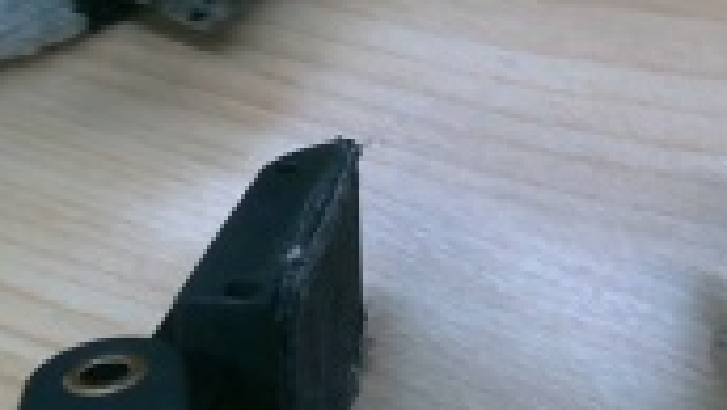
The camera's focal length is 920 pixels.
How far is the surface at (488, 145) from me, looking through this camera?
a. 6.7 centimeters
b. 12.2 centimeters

b

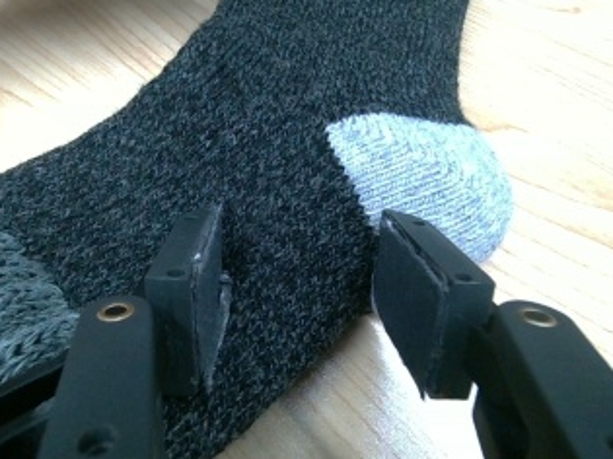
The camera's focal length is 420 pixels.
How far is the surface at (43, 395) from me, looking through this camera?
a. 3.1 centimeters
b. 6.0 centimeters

b

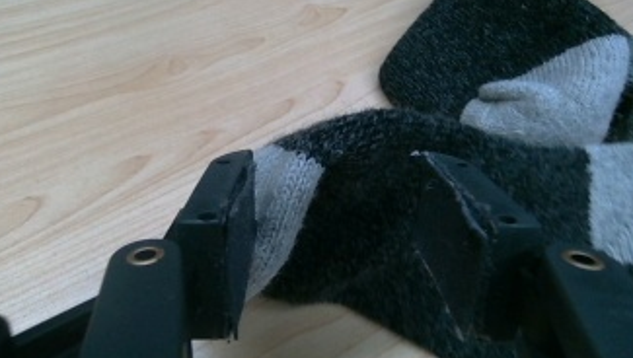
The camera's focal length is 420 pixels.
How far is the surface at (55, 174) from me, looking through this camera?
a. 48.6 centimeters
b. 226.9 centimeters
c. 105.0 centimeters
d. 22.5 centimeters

d

